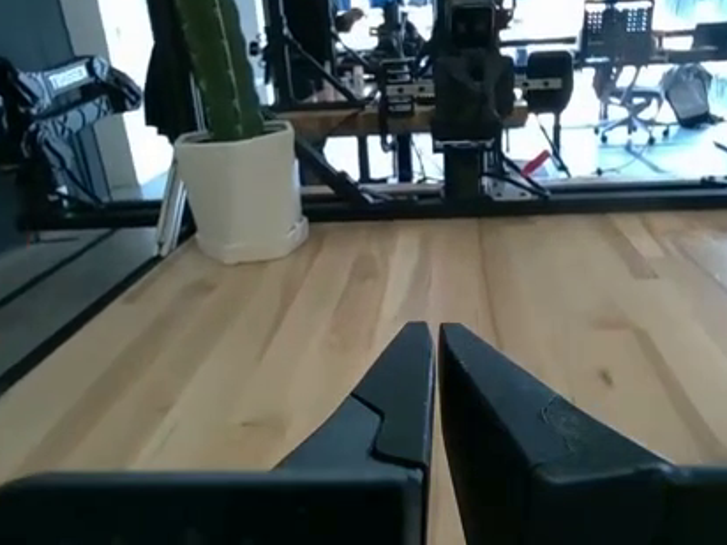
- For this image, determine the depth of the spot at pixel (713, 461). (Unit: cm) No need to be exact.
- 32cm
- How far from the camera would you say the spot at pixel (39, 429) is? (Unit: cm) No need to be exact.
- 41cm
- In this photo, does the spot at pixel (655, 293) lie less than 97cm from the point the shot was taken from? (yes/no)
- yes
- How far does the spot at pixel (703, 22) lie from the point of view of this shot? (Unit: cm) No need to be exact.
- 379cm
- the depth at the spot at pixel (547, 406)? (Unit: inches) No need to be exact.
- 3in
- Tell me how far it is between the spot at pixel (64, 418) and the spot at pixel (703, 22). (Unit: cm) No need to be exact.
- 459cm
